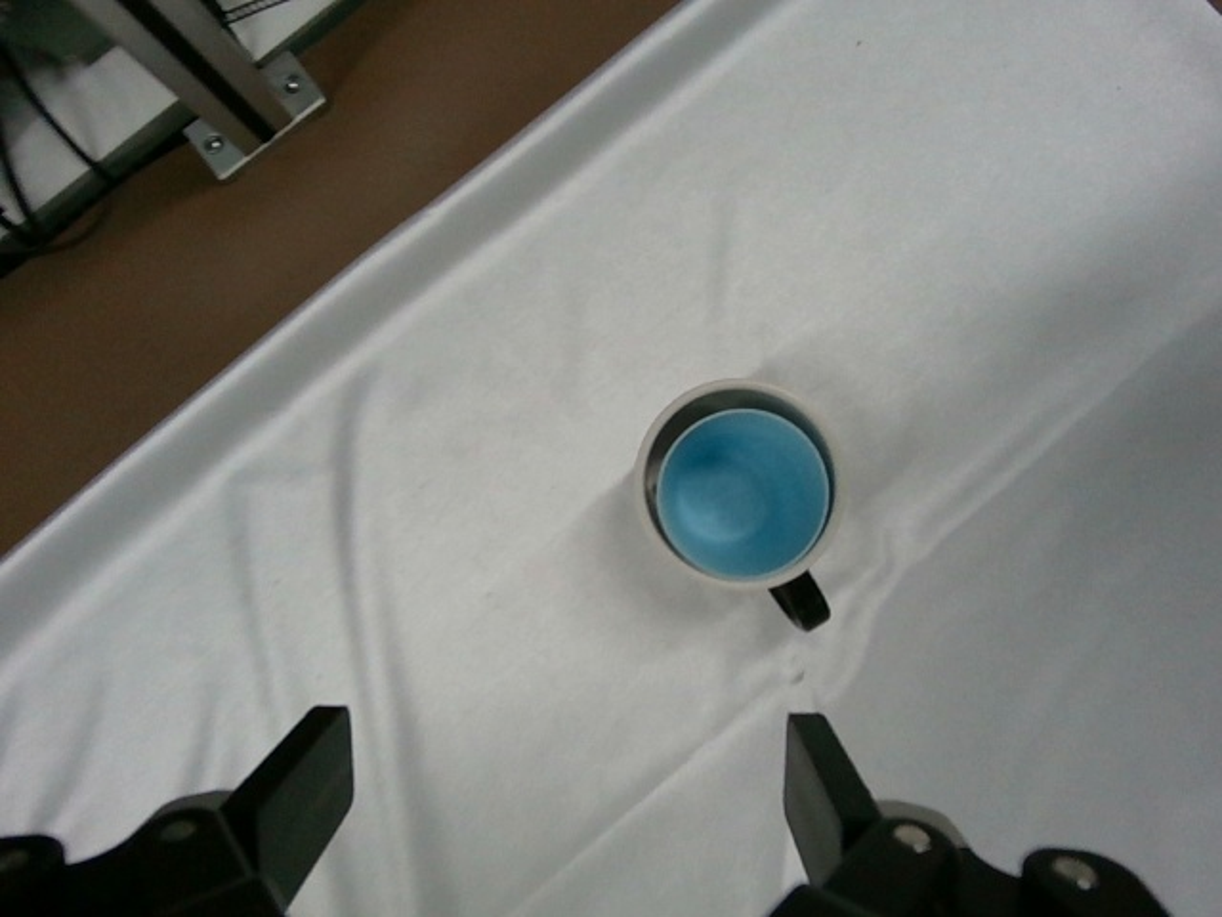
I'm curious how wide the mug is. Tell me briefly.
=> My estimate is 86mm.
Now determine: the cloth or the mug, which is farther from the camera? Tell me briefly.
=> I'd go with the cloth.
